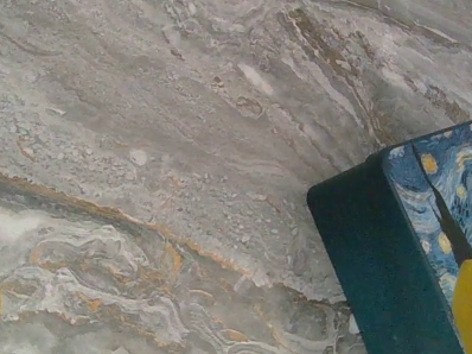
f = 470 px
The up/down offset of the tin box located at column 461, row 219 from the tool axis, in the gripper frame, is 10.3 centimetres down.
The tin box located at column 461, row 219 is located 23.1 centimetres from the end effector's fingertips.
